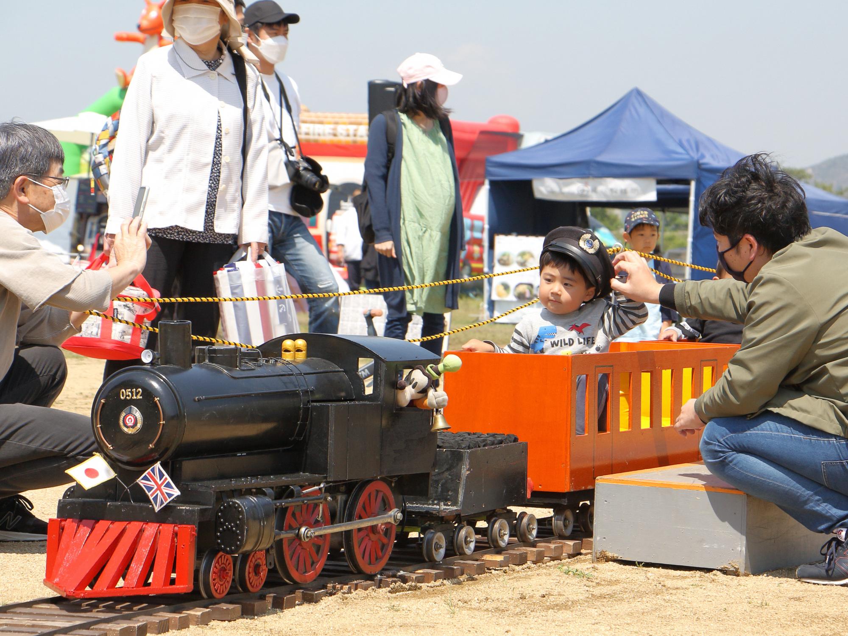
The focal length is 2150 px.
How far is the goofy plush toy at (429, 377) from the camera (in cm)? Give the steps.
Edge pixels: (398, 405), (460, 359)
Actual size ≈ 29.3 cm
Apparent size = sqrt((460 - 398)^2 + (405 - 359)^2) = 77 px
Depth = focal length * actual size / apparent size = 2150 * 29.3 / 77 = 818.1 cm
